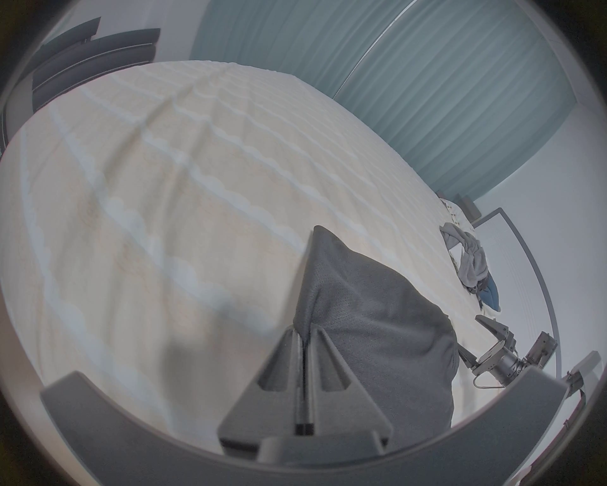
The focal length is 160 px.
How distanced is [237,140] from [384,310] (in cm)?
25.6

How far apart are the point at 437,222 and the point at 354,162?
1.666ft

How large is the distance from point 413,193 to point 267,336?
0.682 m

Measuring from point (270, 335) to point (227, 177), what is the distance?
0.466 ft

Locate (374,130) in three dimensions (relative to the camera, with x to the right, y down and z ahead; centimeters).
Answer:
(60.7, -95.6, 115.1)

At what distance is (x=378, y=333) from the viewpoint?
0.127 m

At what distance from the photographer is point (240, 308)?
0.320 feet

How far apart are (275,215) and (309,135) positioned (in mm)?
233

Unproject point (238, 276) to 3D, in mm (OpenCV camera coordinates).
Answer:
(-44, 23, 108)

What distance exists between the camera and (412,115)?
37.68 inches

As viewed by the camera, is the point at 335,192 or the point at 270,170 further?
the point at 335,192

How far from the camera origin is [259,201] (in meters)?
0.150

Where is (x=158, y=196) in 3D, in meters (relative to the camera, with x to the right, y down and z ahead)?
(-0.112, -0.036, 0.100)

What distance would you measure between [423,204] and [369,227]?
0.508 meters

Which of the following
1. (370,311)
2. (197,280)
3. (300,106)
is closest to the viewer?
(197,280)

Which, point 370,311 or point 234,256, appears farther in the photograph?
point 370,311

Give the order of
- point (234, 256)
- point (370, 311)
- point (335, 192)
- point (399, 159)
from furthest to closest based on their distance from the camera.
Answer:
point (399, 159) → point (335, 192) → point (370, 311) → point (234, 256)

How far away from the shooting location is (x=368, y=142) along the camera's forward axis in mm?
562

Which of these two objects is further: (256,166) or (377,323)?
(256,166)

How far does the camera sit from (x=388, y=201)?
1.059 ft

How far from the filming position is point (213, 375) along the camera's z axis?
6.9 centimetres

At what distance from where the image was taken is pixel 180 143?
132 mm

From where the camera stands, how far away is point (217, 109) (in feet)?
0.628
